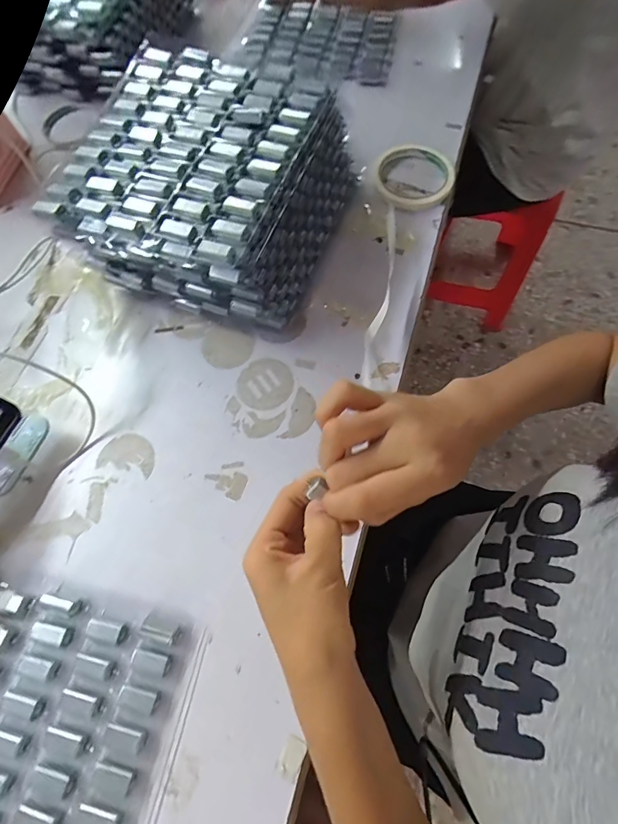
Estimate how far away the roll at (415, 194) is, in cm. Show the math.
Edges: (374, 178), (455, 178)
Real size ≈ 9.7 cm
Apparent size = 455 - 374 = 81 px
Focal length ≈ 400 px
Distance from the camera = focal length * real size / apparent size = 400 * 9.7 / 81 = 47.9 cm
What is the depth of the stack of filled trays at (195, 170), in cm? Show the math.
Edges: (79, 146), (338, 225)
Real size ≈ 28.3 cm
Apparent size = sqrt((338 - 79)^2 + (225 - 146)^2) = 271 px
Distance from the camera = focal length * real size / apparent size = 400 * 28.3 / 271 = 41.8 cm
